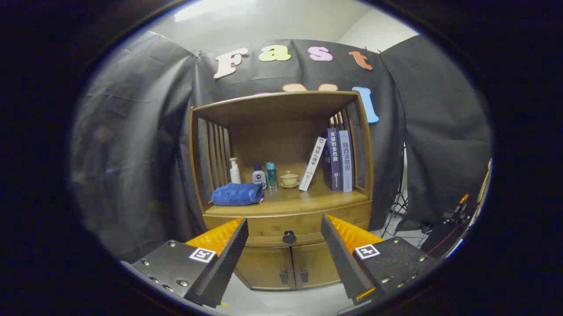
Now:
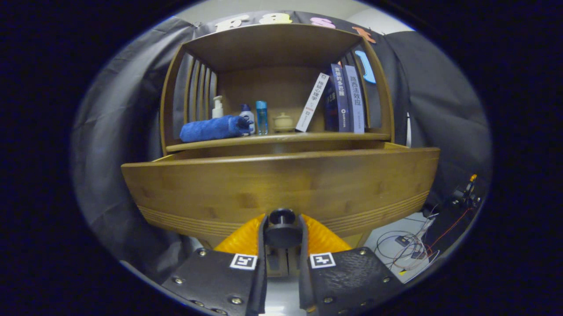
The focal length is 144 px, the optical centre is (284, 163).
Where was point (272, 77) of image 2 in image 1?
[277, 133]
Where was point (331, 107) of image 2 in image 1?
[327, 168]
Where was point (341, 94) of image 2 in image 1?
[335, 159]
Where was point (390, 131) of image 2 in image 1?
[369, 191]
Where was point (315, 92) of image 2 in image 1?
[314, 157]
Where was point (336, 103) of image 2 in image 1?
[330, 167]
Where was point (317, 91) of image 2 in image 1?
[316, 156]
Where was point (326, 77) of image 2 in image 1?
[323, 141]
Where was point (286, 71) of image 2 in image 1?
[289, 126]
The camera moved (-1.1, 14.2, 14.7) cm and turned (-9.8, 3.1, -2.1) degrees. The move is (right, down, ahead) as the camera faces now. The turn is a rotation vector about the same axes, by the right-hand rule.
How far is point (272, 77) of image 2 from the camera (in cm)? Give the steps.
Same point in image 1: (277, 133)
Lens distortion: too large to triangulate
Estimated depth ≈ 53.3 cm
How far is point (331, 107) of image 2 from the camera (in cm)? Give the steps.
Same point in image 1: (327, 168)
Lens distortion: too large to triangulate
Estimated depth ≈ 43.3 cm
